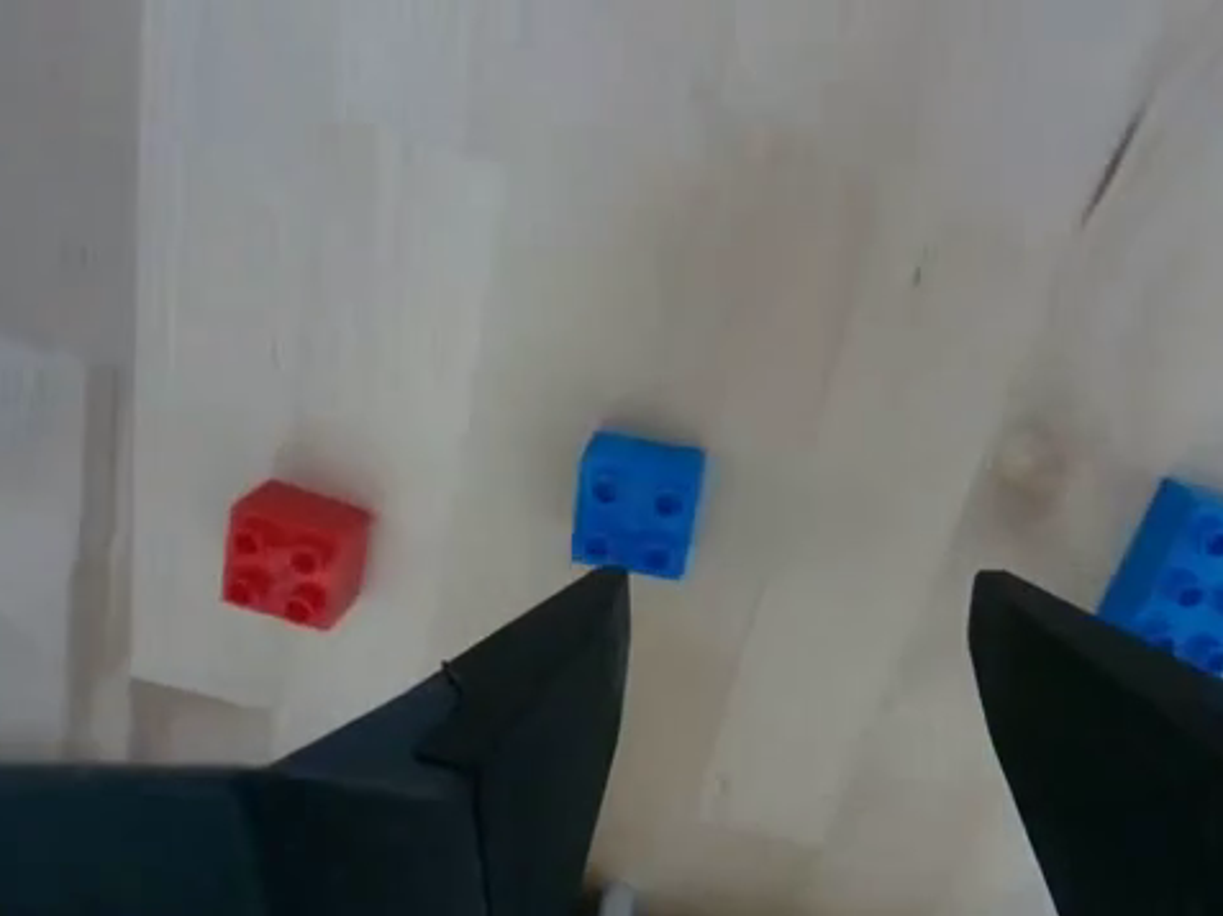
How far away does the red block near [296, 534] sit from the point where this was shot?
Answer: The camera is 226 mm from the red block near [296, 534].
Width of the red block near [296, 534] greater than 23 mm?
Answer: yep
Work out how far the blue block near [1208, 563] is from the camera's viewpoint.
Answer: It's roughly 222 mm from the lens.
